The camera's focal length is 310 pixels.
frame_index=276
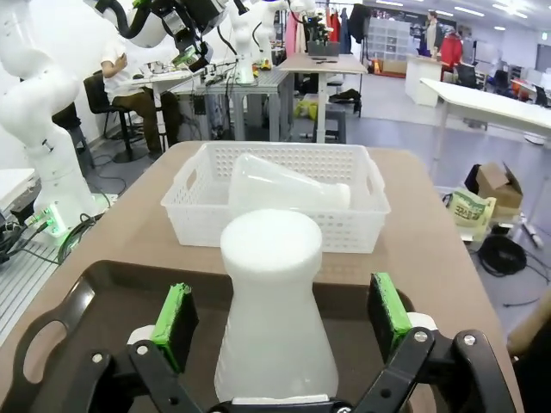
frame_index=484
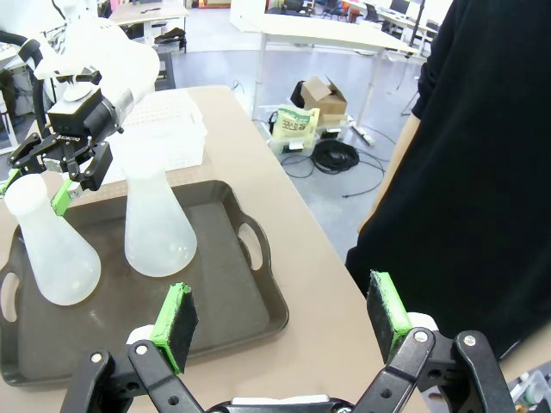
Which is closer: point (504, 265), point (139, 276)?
point (504, 265)
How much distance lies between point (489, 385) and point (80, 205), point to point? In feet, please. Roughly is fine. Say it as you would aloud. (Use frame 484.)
two feet
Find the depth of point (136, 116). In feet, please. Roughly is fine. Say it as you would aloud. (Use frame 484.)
two feet
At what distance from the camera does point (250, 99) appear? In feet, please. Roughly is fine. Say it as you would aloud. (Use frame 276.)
nine feet
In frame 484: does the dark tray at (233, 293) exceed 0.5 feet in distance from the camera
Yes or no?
yes
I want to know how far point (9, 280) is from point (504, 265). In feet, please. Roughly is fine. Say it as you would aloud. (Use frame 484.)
two feet
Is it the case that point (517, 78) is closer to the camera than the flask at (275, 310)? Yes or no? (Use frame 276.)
no
